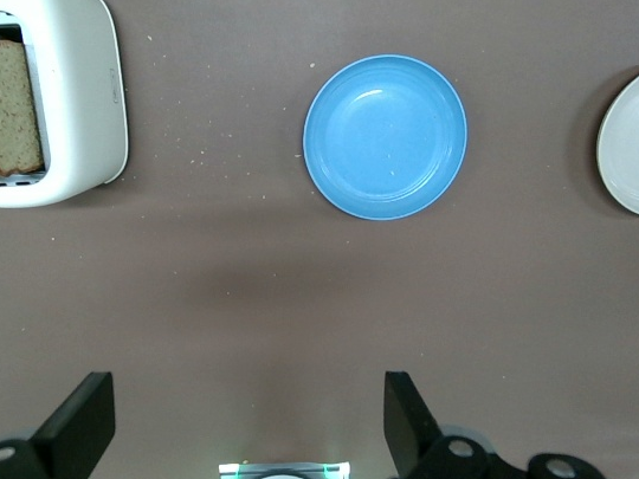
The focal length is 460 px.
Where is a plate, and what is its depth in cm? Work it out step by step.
Position in the image: (385, 141)
Endpoints: (385, 54), (385, 219)
Span in the image = 219 - 54 = 165 px
True span ~ 19.8 cm
Distance from the camera = focal length * true span / span in the image = 460 * 19.8 / 165 = 55.2 cm
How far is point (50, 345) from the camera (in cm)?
63.8
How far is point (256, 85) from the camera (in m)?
0.558
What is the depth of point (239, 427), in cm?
67.2
